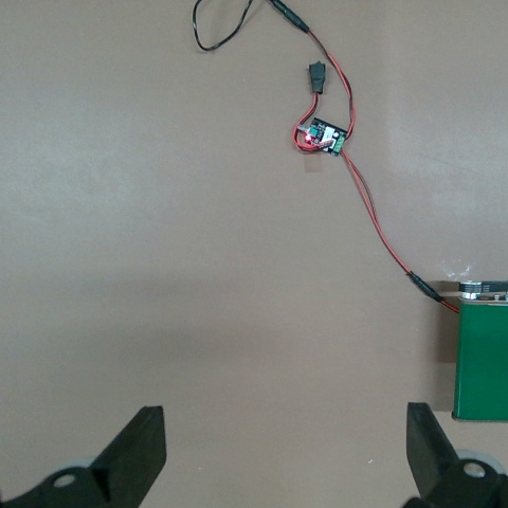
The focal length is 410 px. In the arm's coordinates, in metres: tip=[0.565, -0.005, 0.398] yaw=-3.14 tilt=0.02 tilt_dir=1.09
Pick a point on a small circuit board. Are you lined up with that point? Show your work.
Small circuit board: pixel (322, 132)
Where the gripper would land: (310, 271)
Error right in the image ≈ 0.018 m
Error up in the image ≈ 0.185 m
Image right, in the arm's axes = (cos(yaw), sin(yaw)) = (cos(-3.14), sin(-3.14)) = (-1.000, -0.002)
Image up, in the arm's axes = (-sin(yaw), cos(yaw)) = (0.002, -1.000)
Move = error right × image right + error up × image up = 0.018 × (-1.000, -0.002) + 0.185 × (0.002, -1.000) = (-0.018, -0.185) m
Goal = tip + move = (0.565, -0.005) + (-0.018, -0.185) = (0.547, -0.190) m
Length of the move = √((-0.018)² + (-0.185)²) = 0.186 m
Lined up (within 0.02 m)? 0.186 ≥ 0.02, so no
